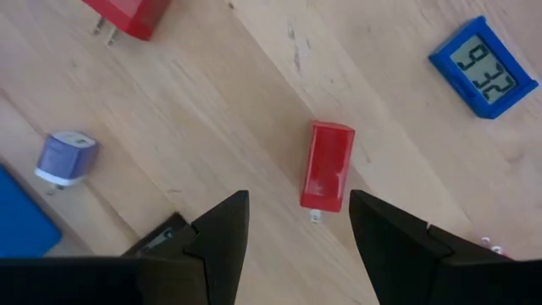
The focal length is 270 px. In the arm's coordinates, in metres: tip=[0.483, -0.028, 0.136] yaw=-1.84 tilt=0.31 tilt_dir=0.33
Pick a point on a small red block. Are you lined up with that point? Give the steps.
Small red block: at (328, 174)
Going straight down, the gripper lands at: (308, 170)
Error right in the picture ~ 0.012 m
Error up in the picture ~ -0.003 m
Picture right, in the arm's axes = (cos(yaw), sin(yaw)) = (cos(-1.84), sin(-1.84)) = (-0.266, -0.964)
Picture up, in the arm's axes = (-sin(yaw), cos(yaw)) = (0.964, -0.266)
Move = error right * picture right + error up * picture up = 0.012 * (-0.266, -0.964) + (-0.003) * (0.964, -0.266) = (-0.006, -0.011) m
Goal = tip + move = (0.483, -0.028) + (-0.006, -0.011) = (0.477, -0.039) m
Distance to move = sqrt((-0.006)**2 + (-0.011)**2) = 0.013 m
Lined up (within 0.02 m)? 0.013 < 0.02, so yes
